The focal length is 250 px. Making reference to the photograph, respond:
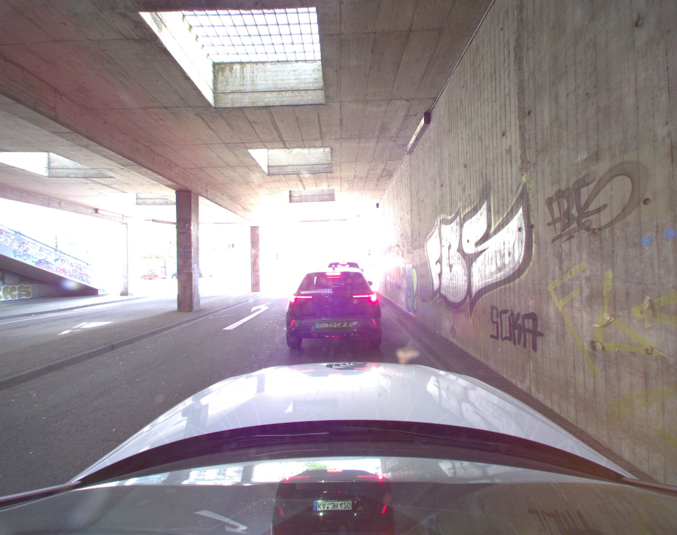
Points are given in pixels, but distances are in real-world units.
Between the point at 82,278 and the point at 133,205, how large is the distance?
6070mm

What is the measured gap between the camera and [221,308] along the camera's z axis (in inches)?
366

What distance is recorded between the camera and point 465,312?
4.24 meters

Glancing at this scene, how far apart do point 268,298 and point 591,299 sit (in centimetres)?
1223

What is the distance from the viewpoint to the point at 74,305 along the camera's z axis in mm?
11914

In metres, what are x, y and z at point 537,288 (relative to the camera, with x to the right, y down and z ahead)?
(2.04, 0.23, 2.66)

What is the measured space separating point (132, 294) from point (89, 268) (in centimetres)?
260

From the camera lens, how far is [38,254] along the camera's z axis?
12503 millimetres

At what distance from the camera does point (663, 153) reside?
160cm

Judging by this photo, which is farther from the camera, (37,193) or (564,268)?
(37,193)

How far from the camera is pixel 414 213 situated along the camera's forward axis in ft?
23.0

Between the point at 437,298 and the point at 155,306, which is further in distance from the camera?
the point at 155,306

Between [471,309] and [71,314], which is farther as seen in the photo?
[71,314]

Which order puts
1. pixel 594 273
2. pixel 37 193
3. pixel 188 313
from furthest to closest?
1. pixel 37 193
2. pixel 188 313
3. pixel 594 273

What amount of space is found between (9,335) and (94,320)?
171cm

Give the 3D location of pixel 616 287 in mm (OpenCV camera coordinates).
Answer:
(2052, 157, 1901)

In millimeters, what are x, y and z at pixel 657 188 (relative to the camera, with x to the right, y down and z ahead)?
(2037, -494, 1639)

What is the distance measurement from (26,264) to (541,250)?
775 inches

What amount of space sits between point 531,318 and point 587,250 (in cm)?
93

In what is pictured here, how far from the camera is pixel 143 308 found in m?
10.4

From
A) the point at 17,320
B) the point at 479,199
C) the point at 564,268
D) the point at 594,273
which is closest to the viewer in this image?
the point at 594,273

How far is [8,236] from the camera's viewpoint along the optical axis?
1142 centimetres

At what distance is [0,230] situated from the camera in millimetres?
10315
